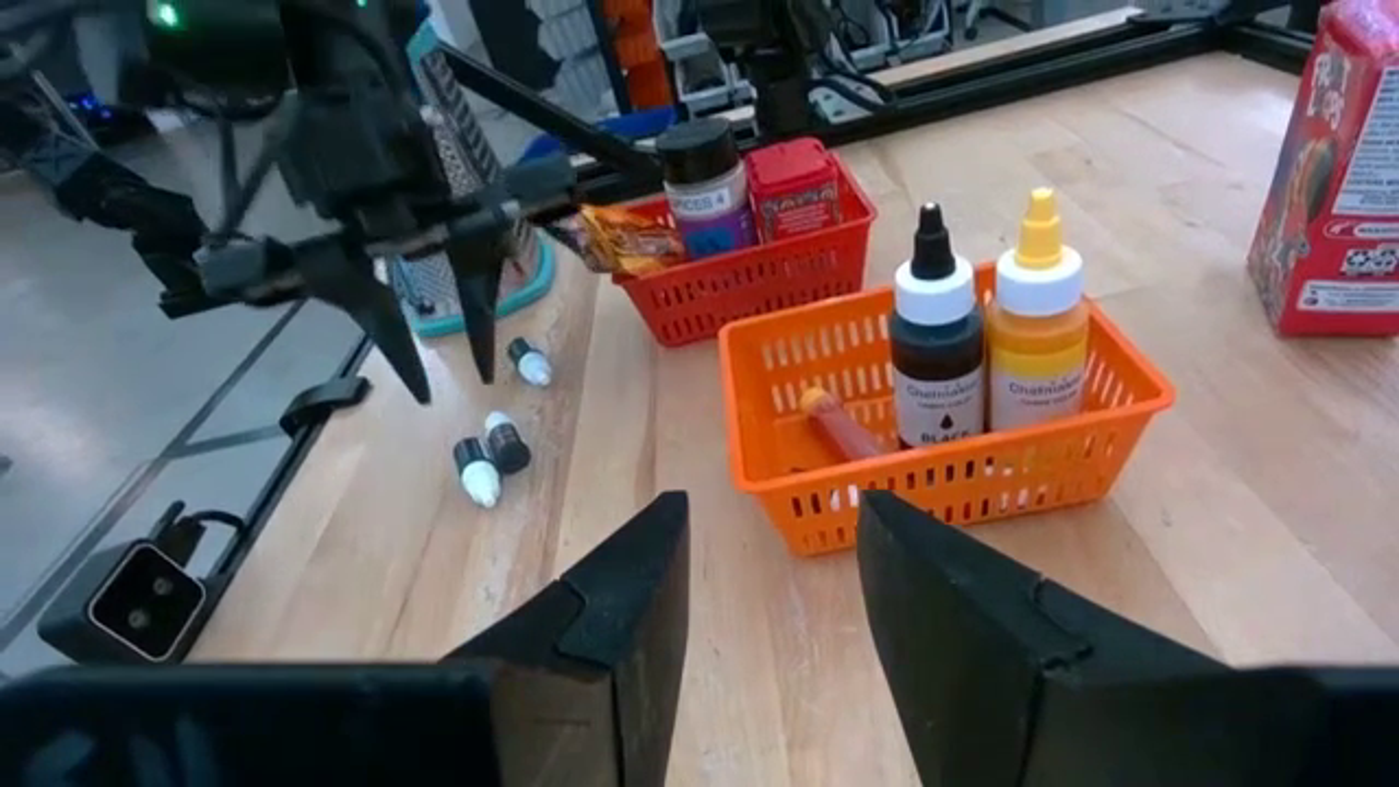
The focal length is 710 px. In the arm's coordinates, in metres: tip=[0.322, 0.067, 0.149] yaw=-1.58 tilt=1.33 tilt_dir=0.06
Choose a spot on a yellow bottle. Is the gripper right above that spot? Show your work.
Yellow bottle: at (1037, 315)
Spot straight below the gripper: below the image
Gap right in the image ≈ 0.089 m
Gap up in the image ≈ 0.137 m
Image right, in the arm's axes = (cos(yaw), sin(yaw)) = (cos(-1.58), sin(-1.58)) = (-0.009, -1.000)
Image up, in the arm's axes = (-sin(yaw), cos(yaw)) = (1.000, -0.009)
Move = gap right × image right + gap up × image up = 0.089 × (-0.009, -1.000) + 0.137 × (1.000, -0.009) = (0.136, -0.090) m
Goal = tip + move = (0.322, 0.067) + (0.136, -0.090) = (0.458, -0.023) m
Distance to move = √(0.136² + (-0.090)²) = 0.163 m
Lined up (within 0.02 m)? 0.163 ≥ 0.02, so no
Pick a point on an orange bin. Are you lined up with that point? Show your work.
Orange bin: at (770, 276)
Spot straight below the gripper: below the image
Gap right in the image ≈ -0.002 m
Gap up in the image ≈ 0.297 m
Image right, in the arm's axes = (cos(yaw), sin(yaw)) = (cos(-1.58), sin(-1.58)) = (-0.009, -1.000)
Image up, in the arm's axes = (-sin(yaw), cos(yaw)) = (1.000, -0.009)
Move = gap right × image right + gap up × image up = -0.002 × (-0.009, -1.000) + 0.297 × (1.000, -0.009) = (0.297, -0.001) m
Goal = tip + move = (0.322, 0.067) + (0.297, -0.001) = (0.619, 0.066) m
Distance to move = √(0.297² + (-0.001)²) = 0.297 m
Lined up (within 0.02 m)? 0.297 ≥ 0.02, so no
